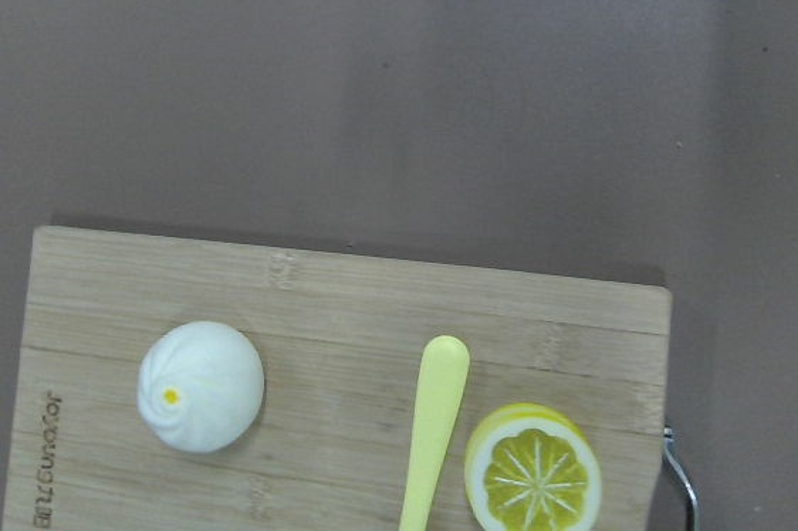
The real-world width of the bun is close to 5.7 centimetres.
